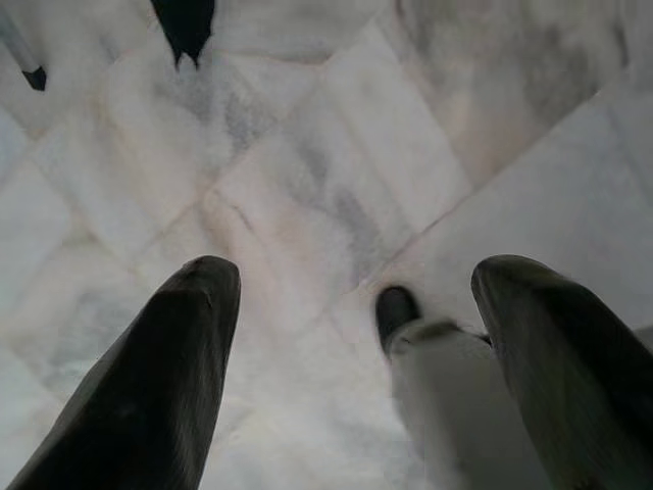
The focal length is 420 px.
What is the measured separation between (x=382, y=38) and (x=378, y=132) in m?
0.147

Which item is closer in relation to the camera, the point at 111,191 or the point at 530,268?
the point at 530,268

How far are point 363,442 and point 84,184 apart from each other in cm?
62.7

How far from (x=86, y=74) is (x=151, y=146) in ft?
0.548

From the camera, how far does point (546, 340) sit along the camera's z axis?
0.070m

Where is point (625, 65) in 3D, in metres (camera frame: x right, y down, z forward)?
(0.440, -0.267, 0.623)

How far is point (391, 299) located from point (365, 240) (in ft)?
0.327

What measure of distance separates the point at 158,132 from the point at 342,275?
38.1 centimetres

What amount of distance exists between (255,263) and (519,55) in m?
0.521

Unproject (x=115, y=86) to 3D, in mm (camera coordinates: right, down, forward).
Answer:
(-358, -262, 687)

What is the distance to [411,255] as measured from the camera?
2.131 ft

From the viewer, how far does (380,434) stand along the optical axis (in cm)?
66.1

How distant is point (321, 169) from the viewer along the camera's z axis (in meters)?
0.661

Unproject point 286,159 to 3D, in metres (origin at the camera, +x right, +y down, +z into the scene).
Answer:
(-0.072, -0.135, 0.665)

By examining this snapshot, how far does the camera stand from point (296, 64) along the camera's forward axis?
2.173 feet

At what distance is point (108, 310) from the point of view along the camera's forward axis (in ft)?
2.291

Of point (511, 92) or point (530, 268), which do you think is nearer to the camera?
point (530, 268)

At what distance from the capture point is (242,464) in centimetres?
68.2

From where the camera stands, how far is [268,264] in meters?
0.670

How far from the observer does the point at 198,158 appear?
678 millimetres

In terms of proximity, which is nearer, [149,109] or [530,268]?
[530,268]
